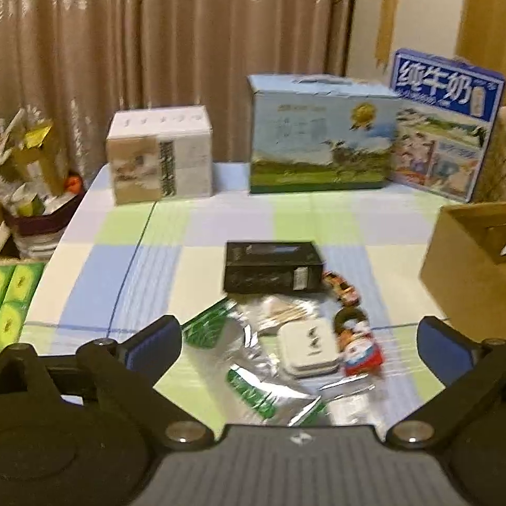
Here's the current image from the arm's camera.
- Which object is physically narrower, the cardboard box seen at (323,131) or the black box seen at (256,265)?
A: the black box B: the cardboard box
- A
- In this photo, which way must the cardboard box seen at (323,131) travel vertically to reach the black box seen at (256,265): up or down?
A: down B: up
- A
